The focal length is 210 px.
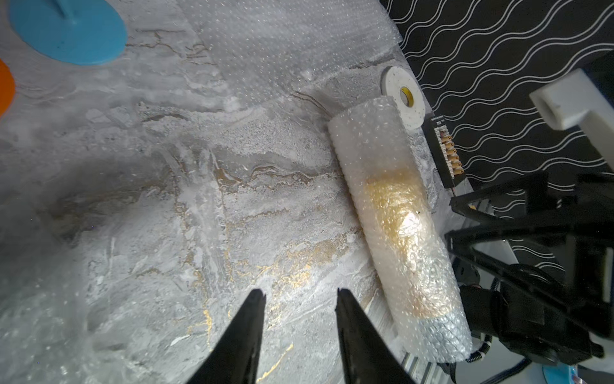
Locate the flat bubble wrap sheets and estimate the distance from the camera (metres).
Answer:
[282, 43], 0.307 metres

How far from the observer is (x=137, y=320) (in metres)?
0.18

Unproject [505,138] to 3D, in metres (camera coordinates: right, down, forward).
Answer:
(0.438, -0.091, 0.462)

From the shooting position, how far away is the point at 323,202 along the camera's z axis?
29.0 cm

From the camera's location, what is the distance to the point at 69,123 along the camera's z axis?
0.18 metres

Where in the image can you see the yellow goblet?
(398,213)

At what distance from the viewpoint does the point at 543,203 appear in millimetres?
204

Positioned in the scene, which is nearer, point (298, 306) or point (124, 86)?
point (124, 86)

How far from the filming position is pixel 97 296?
0.17m

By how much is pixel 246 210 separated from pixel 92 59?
190 millimetres

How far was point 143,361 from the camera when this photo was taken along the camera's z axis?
0.567 feet

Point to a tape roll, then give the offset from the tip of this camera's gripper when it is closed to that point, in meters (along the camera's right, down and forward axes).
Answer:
(404, 96), offset (0.208, -0.217, 0.346)

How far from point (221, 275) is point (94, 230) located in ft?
0.35

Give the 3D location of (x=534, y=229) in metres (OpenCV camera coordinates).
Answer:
(0.155, 0.029, 0.143)

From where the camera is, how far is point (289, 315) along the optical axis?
0.782 ft

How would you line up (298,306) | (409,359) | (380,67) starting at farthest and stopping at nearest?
(380,67)
(409,359)
(298,306)

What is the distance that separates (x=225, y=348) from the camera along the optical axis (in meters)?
0.06

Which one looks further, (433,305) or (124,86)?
(433,305)

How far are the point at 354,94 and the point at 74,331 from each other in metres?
0.41

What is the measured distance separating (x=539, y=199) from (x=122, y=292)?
38.1 centimetres
